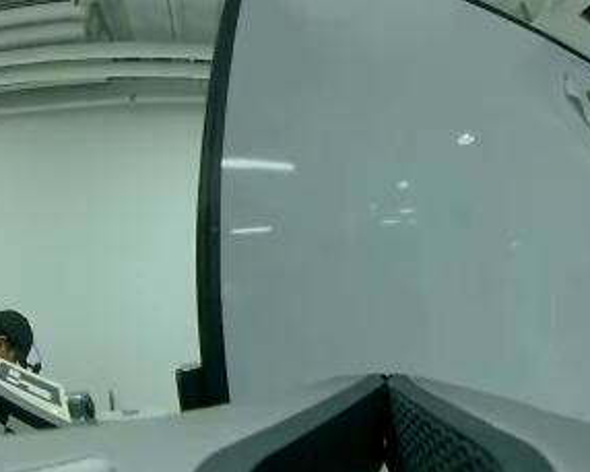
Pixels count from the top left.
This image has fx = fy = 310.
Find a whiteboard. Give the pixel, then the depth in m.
(446, 217), 0.360 m
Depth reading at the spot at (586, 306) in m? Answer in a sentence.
It's 0.361 m away.
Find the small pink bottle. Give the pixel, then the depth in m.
I'd need a view that shows the small pink bottle, and this one doesn't.
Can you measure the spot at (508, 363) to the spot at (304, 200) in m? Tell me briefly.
Somewhere around 0.336 m.
